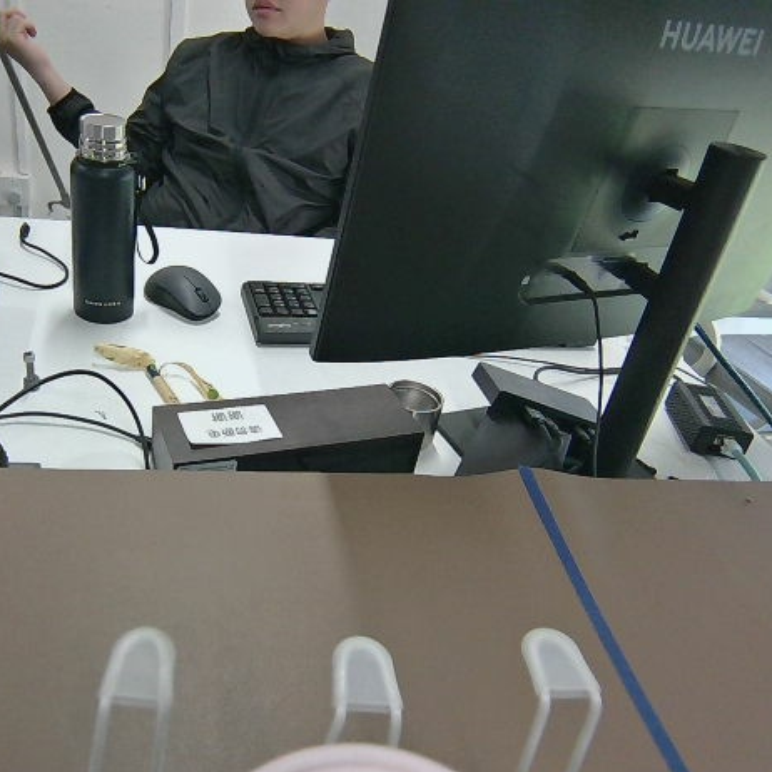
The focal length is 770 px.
Prompt: Imagine walking toward the camera from a point far beyond both objects along its line of sight. Which would you reach second, the black bottle @ [101, 171] or the monitor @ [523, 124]?
Response: the monitor

Prompt: If the monitor were pushed a little toward the right edge of the frame, would it get farther from the centre?
Response: yes

Prompt: With only the camera's flash lighting them and equally reflective surfaces, which should I tell someone will look brighter, the black bottle @ [101, 171] or the monitor?
Response: the monitor

Prompt: Suppose wrapping paper unrolled sideways across the frame reached the black bottle @ [101, 171] first and the monitor second. Which edge, left or right, did it start at?
Response: left

